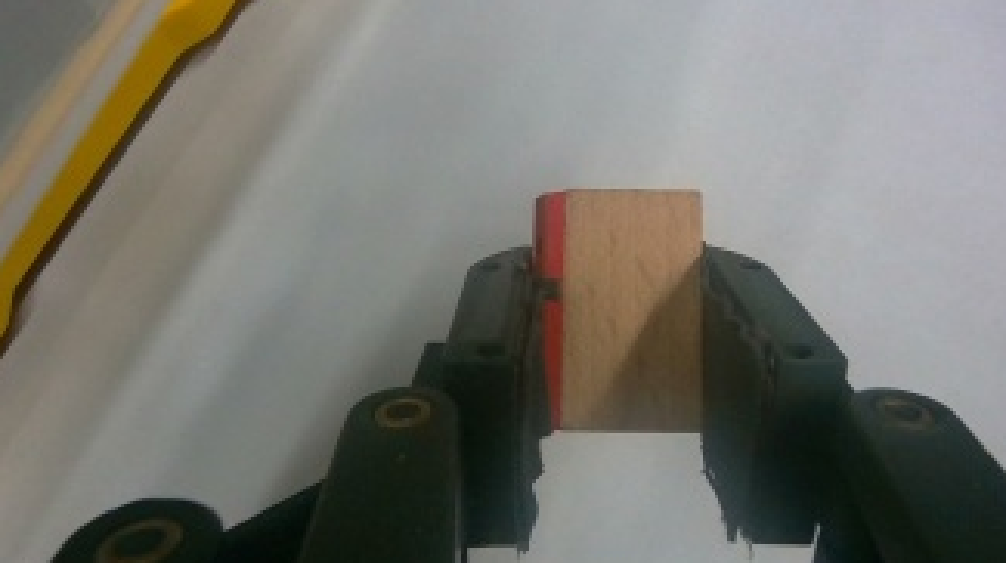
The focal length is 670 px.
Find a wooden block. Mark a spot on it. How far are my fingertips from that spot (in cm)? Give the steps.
Where the fingertips would meet: at (608, 329), depth ≈ 11.4 cm
Wooden block: at (629, 286), depth ≈ 8.6 cm
Forward = object depth − fingertip depth = 8.6 − 11.4 = -2.8 cm
Right of the fingertips ≈ 0.0 cm
Down from the fingertips ≈ -0.7 cm
Distance = √(forward² + right² + down²) = √((-2.8)² + 0.0² + (-0.7)²) = 2.9 cm
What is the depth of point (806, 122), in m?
0.201
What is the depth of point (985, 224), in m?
0.195
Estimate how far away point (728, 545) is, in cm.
17.1
